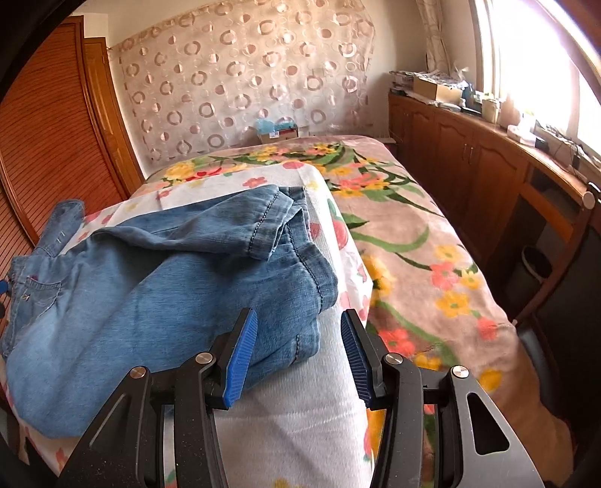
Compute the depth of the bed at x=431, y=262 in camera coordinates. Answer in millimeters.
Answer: 383mm, roughly.
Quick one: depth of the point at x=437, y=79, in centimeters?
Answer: Roughly 94.9cm from the viewpoint.
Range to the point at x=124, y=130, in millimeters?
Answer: It's about 1485mm away.
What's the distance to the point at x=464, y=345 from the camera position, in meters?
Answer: I'd say 0.253m.
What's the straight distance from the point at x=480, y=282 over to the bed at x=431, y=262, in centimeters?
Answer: They're about 10.8cm apart.
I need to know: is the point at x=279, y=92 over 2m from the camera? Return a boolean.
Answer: false
